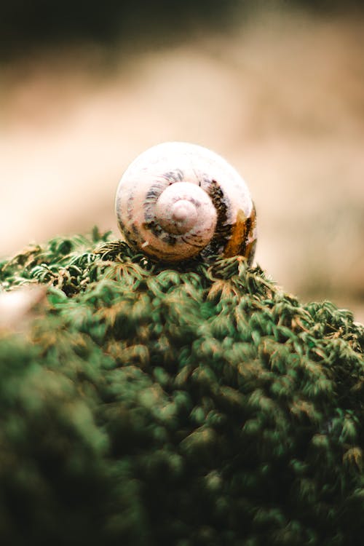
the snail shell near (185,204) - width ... 2.4 centimetres
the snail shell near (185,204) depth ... 12.9 centimetres
